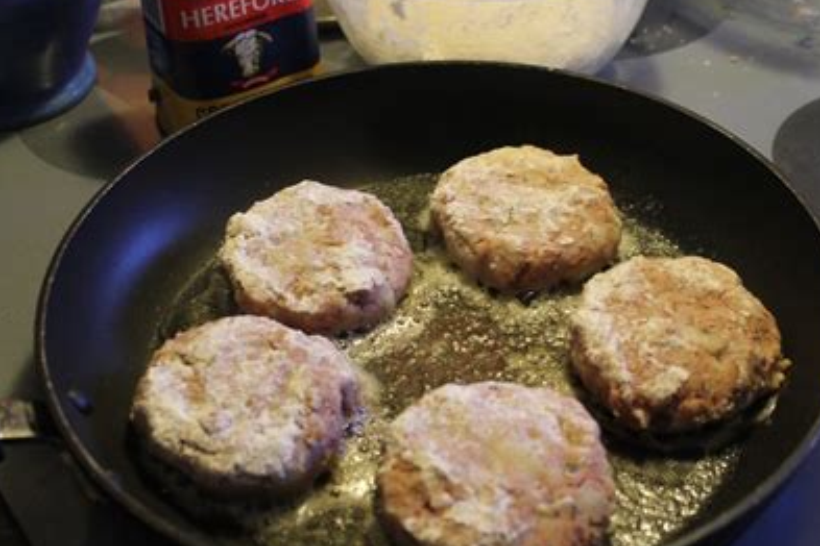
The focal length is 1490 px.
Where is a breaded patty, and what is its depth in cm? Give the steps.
Location: (247, 405)
Opposite edges: (132, 407), (359, 403)
Span in the image = sqrt((359 - 132)^2 + (407 - 403)^2) = 227 px
Actual span ≈ 7.8 cm
Distance = focal length * actual span / span in the image = 1490 * 7.8 / 227 = 51.2 cm
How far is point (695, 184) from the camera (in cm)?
61.6
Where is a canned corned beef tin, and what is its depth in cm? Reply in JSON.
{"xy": [226, 15], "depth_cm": 62.1}
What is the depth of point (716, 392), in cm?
52.1
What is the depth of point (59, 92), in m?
0.707
